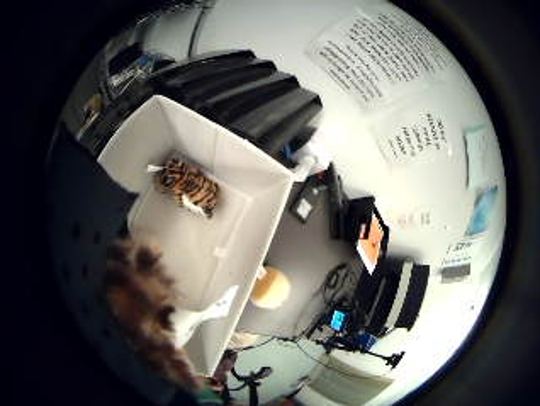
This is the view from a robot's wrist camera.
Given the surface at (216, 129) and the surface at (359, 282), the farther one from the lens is the surface at (359, 282).
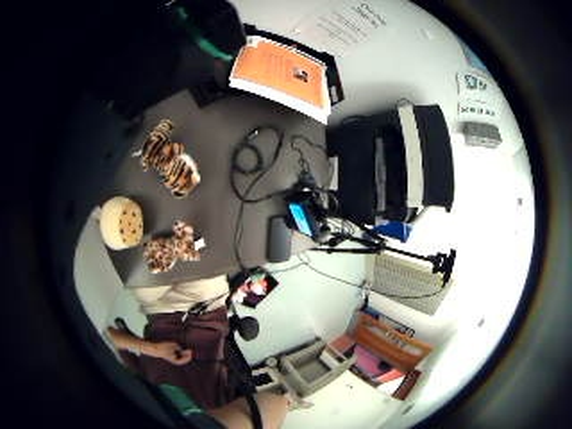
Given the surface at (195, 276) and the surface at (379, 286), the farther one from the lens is the surface at (379, 286).
